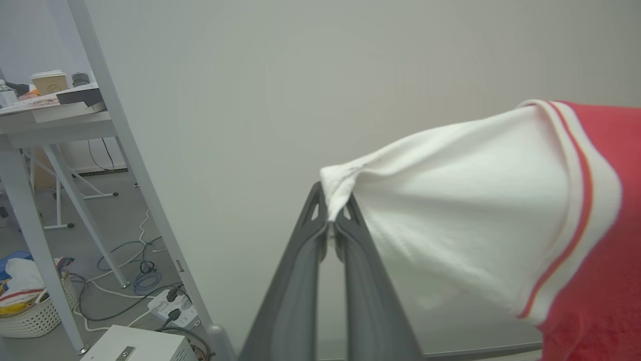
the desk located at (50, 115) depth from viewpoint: 0.484 meters
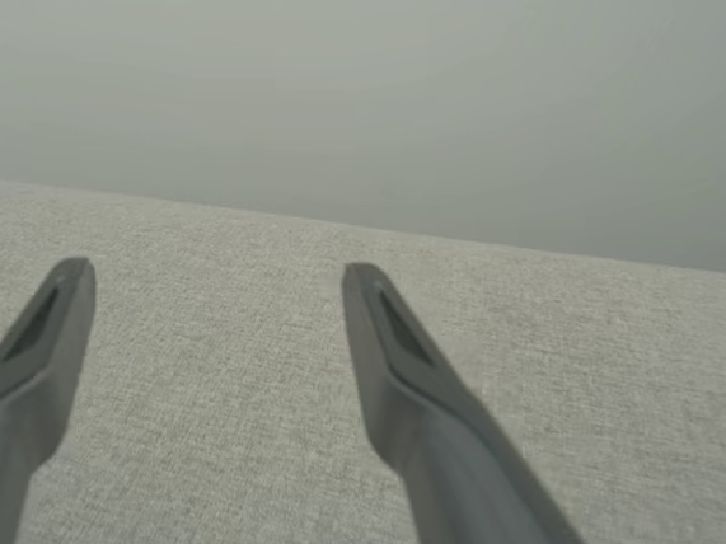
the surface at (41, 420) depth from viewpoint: 0.075 meters
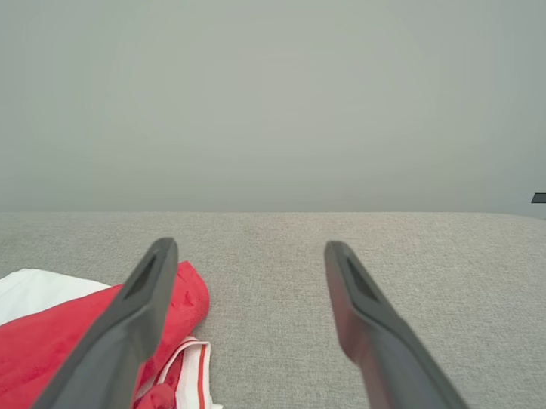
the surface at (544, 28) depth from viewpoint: 0.549 meters
